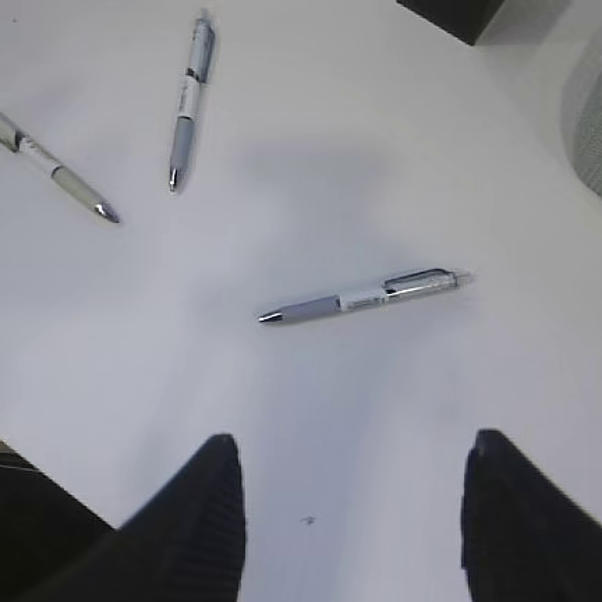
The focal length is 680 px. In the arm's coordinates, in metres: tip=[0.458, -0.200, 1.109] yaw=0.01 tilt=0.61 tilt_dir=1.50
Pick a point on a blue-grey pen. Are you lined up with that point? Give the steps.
Blue-grey pen: at (367, 296)
Where the gripper would land if lowered straight down: (313, 440)
Gap right in the picture ≈ 0.036 m
Gap up in the picture ≈ 0.096 m
Picture right, in the arm's axes = (cos(yaw), sin(yaw)) = (cos(0.01), sin(0.01)) = (1.000, 0.010)
Picture up, in the arm's axes = (-sin(yaw), cos(yaw)) = (-0.010, 1.000)
Move = gap right × picture right + gap up × picture up = 0.036 × (1.000, 0.010) + 0.096 × (-0.010, 1.000) = (0.035, 0.096) m
Goal = tip + move = (0.458, -0.200) + (0.035, 0.096) = (0.493, -0.104) m
Distance to move = √(0.035² + 0.096²) = 0.102 m
Lined up (within 0.02 m)? 0.102 ≥ 0.02, so no
